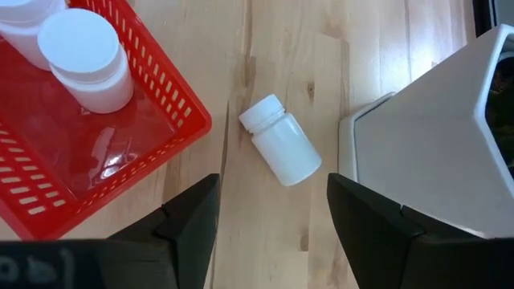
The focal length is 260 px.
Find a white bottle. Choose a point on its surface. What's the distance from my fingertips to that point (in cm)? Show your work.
Where the fingertips would meet: pixel (280, 187), depth ~ 10.9 cm
White bottle: pixel (281, 141), depth ~ 20.3 cm
Forward = object depth - fingertip depth = 20.3 - 10.9 = 9.4 cm
Right of the fingertips ~ 1.0 cm
Down from the fingertips ~ -2.0 cm
Total distance = sqrt(forward**2 + right**2 + down**2) = sqrt(9.4**2 + 1.0**2 + (-2.0)**2) = 9.7 cm
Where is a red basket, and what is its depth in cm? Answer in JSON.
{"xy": [77, 155], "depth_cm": 18.4}
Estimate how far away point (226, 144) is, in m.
0.225
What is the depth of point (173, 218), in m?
0.068
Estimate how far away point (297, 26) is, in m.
0.271
